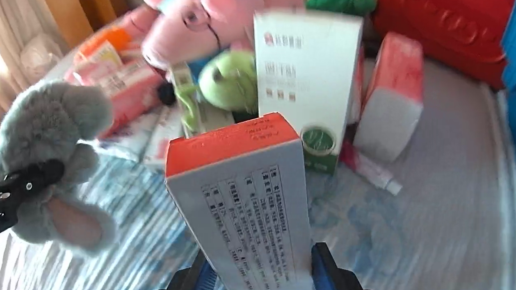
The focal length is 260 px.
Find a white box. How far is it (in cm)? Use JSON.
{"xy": [236, 182], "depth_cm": 7.8}
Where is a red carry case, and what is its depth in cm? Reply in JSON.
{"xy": [430, 7], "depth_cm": 24.7}
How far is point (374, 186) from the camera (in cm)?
22.5
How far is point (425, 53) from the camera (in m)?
0.32
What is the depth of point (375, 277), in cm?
18.3
